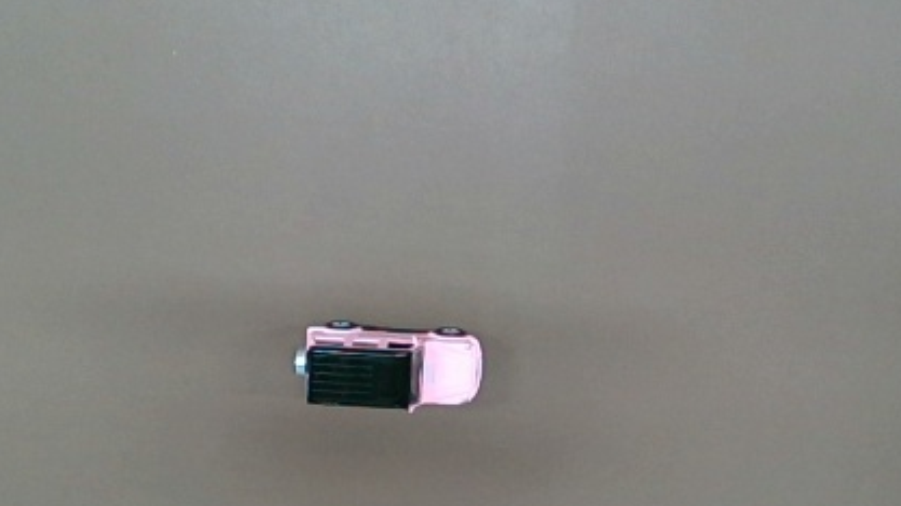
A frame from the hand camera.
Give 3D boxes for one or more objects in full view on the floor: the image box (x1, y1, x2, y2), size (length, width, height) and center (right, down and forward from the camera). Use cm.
1. pink toy car: [294, 320, 484, 411]; [12.7, 5.4, 4.9]; [-4.2, 7.6, 59.5] cm

